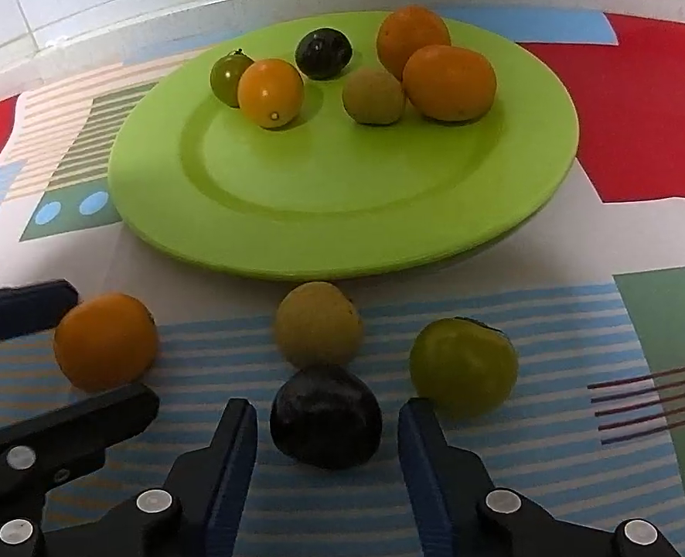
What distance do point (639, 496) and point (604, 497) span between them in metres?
0.012

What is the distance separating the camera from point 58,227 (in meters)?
0.205

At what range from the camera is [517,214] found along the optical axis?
14.8 cm

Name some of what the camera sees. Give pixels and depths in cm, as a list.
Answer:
- green plate [321,216]: 17.2 cm
- yellowish fruit [318,325]: 12.9 cm
- green fruit [464,367]: 11.3 cm
- dark plum-like fruit [326,415]: 10.9 cm

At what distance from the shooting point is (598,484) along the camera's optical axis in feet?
0.357

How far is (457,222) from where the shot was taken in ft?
0.501

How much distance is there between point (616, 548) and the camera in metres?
0.063

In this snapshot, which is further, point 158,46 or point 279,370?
point 158,46

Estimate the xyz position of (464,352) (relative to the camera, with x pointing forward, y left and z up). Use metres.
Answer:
(0.114, -0.030, -0.018)

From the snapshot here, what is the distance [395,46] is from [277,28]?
0.096 meters

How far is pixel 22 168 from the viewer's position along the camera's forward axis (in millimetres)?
250

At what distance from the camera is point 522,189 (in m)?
0.158

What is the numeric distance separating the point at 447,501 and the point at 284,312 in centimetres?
7.2

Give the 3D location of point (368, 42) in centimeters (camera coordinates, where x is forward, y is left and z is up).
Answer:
(25.9, -1.6, 14.1)

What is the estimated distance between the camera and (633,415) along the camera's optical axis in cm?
11.9

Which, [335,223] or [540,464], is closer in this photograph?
[540,464]

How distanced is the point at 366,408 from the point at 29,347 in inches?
5.46

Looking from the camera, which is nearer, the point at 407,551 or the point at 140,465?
the point at 407,551
